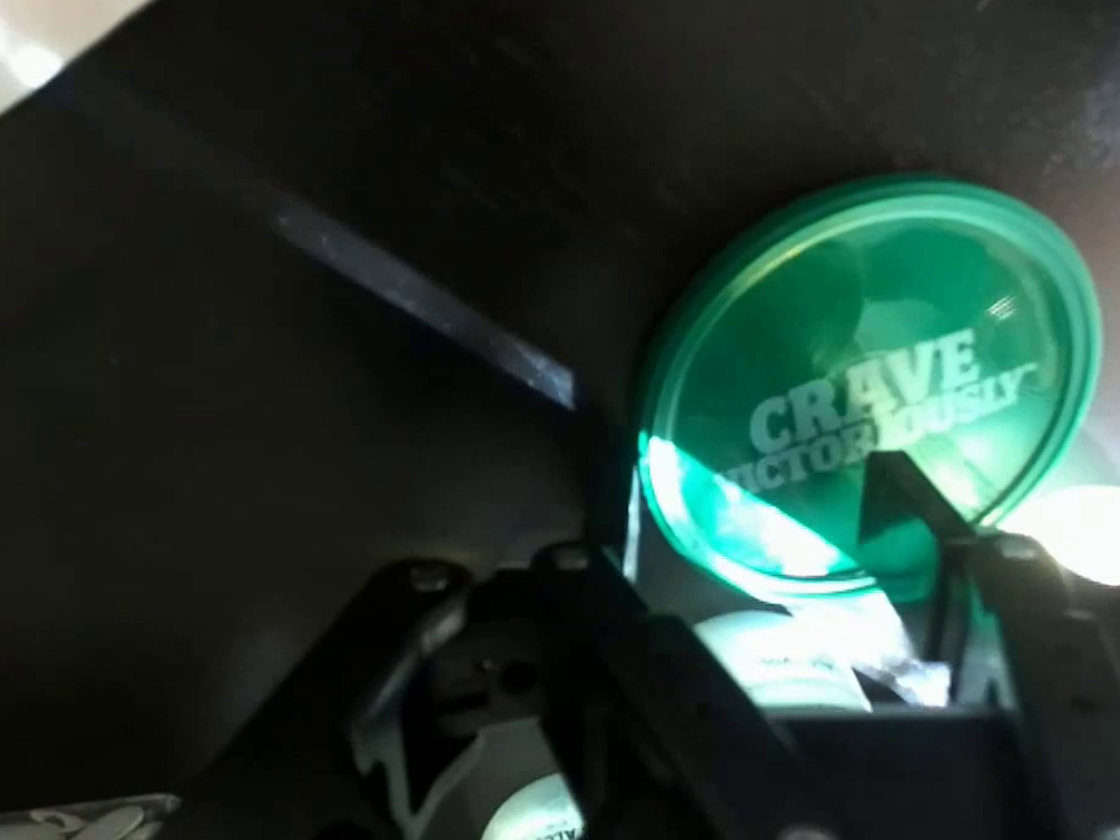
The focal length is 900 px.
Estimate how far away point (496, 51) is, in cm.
12.6
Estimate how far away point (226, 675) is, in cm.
17.3
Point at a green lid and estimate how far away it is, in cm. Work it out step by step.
Position in the image: (881, 329)
Opposite edges: (690, 558), (1035, 212)
Span in the image = √((1035 − 690)² + (558 − 212)²) = 489 px
Real span ≈ 8.6 cm
Distance from the camera = focal length × real span ÷ span in the image = 900 × 8.6 ÷ 489 = 15.8 cm
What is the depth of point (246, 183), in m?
0.13
